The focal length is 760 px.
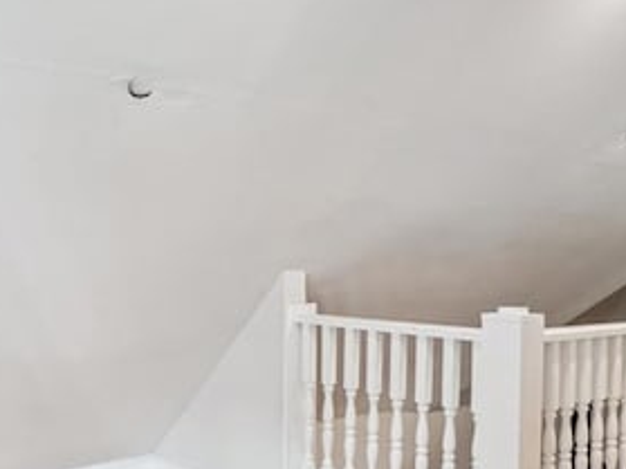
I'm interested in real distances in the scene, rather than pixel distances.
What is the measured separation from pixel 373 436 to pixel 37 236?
1.44 meters

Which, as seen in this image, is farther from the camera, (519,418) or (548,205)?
(548,205)

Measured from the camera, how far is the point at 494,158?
3461mm

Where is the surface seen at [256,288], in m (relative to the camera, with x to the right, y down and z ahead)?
(-0.24, 0.22, 3.16)

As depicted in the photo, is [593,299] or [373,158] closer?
[373,158]

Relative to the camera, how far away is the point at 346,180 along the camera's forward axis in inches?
117

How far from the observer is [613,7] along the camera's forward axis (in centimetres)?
305

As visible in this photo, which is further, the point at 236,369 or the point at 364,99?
the point at 236,369

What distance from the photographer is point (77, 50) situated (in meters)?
1.94

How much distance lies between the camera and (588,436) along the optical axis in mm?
3112

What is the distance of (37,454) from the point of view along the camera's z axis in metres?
3.23

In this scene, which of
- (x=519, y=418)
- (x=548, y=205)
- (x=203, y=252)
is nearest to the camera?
(x=519, y=418)

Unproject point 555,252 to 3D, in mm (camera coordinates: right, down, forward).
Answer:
(1360, 106, 4632)

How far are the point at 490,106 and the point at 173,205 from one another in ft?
4.43

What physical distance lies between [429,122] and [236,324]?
1.15 m

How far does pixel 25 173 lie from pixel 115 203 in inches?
13.7

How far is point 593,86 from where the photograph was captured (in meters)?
3.43

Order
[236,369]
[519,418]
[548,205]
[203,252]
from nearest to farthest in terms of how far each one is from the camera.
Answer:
[519,418] → [203,252] → [236,369] → [548,205]

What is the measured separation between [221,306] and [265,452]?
2.15 ft

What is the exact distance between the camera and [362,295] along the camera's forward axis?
3705 mm

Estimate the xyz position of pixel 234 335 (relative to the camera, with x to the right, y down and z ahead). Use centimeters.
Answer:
(-35, 44, 332)

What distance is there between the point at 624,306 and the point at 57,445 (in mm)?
4858

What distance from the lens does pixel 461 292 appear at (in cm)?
441
